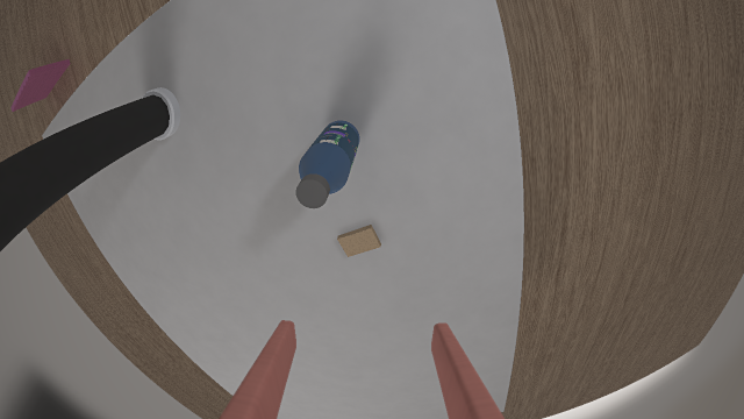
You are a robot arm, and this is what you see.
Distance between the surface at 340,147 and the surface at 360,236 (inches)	8.2
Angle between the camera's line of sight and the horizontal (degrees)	60
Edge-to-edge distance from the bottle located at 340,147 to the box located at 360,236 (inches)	4.9
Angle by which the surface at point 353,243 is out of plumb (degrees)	90
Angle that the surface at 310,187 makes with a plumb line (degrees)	90
